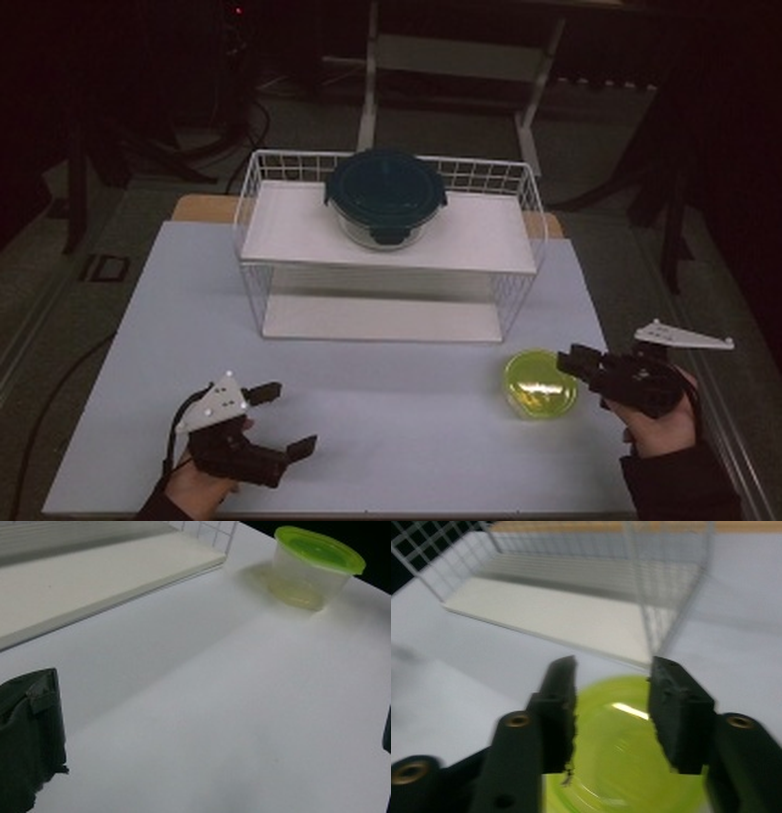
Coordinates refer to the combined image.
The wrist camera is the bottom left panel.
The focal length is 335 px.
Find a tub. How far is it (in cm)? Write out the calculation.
Pixel: (316, 563)
Edges: (273, 559), (346, 582)
Span in the image = √((346 - 273)² + (582 - 559)²) = 77 px
Physical span ≈ 8.1 cm
Depth = focal length × physical span / span in the image = 335 × 8.1 / 77 = 35.2 cm
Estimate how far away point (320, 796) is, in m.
0.20
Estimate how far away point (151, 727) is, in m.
0.21
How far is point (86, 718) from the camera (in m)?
0.20
